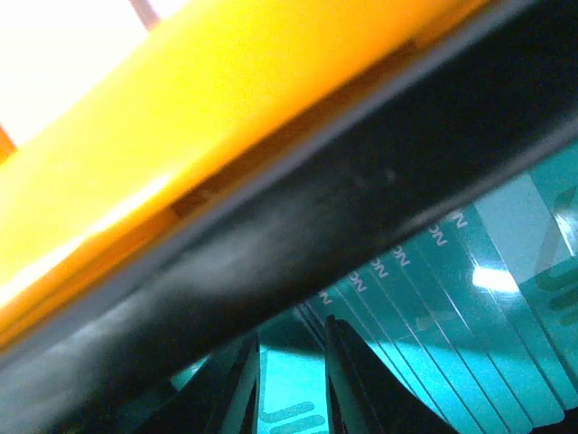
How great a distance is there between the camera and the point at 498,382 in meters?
0.105

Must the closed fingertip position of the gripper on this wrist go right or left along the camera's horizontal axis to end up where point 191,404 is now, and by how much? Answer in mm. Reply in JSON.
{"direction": "left", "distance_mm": 16}

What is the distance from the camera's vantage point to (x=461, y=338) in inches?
4.01

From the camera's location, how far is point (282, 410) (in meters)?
0.114

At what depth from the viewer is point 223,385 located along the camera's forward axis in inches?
2.45

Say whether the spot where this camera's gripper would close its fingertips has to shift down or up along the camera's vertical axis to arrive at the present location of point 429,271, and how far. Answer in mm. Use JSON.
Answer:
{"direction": "up", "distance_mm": 18}

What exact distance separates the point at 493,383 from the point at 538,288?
0.033m

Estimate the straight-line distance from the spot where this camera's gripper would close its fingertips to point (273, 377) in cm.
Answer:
2.3

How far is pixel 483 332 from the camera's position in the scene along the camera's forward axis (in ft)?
0.330

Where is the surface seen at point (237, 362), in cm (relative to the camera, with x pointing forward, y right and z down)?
(7.2, -1.1, 2.9)

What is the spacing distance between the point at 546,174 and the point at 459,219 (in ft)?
0.074

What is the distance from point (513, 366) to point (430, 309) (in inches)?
1.24

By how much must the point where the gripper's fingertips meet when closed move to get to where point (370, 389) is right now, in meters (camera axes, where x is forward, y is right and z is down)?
(-0.036, 0.013, -0.004)

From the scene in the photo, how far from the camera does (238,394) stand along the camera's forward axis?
73 mm

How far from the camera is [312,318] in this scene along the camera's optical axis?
4.04 inches

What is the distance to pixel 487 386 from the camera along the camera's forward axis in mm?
106

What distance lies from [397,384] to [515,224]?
0.057 meters

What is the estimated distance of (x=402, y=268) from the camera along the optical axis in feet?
0.316

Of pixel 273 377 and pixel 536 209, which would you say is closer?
pixel 536 209

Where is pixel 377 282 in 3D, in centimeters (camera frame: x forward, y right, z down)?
(9.8, 2.4, 1.8)

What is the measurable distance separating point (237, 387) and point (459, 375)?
0.238 ft

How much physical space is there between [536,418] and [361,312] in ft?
0.210

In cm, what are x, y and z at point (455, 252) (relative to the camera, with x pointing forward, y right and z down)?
(9.4, 4.4, 0.9)
